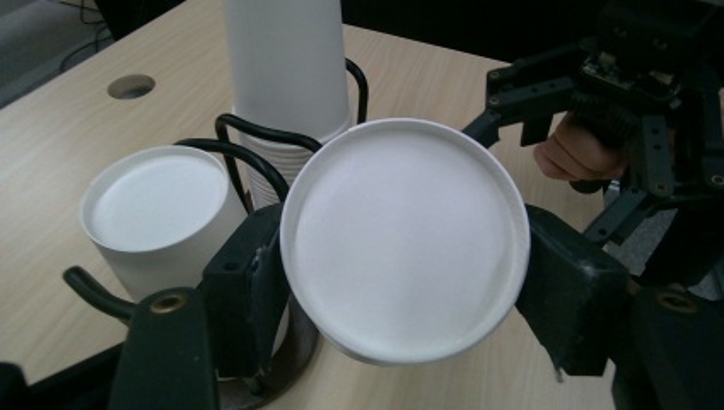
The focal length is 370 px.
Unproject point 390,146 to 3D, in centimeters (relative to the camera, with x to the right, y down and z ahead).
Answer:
(0.7, -1.4, 8.6)

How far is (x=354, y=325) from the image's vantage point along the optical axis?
7.8 centimetres

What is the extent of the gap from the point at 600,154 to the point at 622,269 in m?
0.19

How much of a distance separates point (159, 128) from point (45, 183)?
107mm

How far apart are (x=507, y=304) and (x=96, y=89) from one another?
0.49 m

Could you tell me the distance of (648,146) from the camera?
0.18 m

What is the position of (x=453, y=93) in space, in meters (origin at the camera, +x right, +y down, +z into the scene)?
(0.113, -0.135, 0.449)

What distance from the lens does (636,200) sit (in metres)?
0.17

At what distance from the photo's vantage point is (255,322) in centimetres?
7.2

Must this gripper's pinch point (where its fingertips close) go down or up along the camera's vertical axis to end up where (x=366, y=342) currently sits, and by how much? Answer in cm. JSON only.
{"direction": "down", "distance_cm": 2.2}

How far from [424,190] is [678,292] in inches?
1.98

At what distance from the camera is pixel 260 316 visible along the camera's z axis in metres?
0.07

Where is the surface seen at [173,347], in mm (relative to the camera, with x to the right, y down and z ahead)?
(-29, 22, 56)

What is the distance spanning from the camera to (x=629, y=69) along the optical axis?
0.20 meters

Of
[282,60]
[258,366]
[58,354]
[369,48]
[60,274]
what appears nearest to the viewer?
[258,366]

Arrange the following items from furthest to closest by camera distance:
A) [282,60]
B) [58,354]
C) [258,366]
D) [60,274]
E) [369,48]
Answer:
[369,48] → [60,274] → [58,354] → [282,60] → [258,366]

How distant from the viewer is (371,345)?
7.7 centimetres

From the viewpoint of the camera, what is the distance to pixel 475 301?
0.259ft

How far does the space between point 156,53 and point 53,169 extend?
20.7 centimetres

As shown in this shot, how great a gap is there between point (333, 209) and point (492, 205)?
1.42 inches

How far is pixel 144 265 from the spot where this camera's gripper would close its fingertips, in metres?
0.10

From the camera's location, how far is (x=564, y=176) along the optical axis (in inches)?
10.25

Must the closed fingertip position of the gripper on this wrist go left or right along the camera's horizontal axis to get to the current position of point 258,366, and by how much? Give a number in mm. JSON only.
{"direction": "left", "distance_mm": 31}

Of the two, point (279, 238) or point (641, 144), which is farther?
point (641, 144)

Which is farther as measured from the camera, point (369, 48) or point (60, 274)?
point (369, 48)

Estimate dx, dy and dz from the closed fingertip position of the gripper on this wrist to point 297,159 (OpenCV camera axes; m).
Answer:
(-0.047, -0.033, 0.105)

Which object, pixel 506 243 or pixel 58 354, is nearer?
pixel 506 243
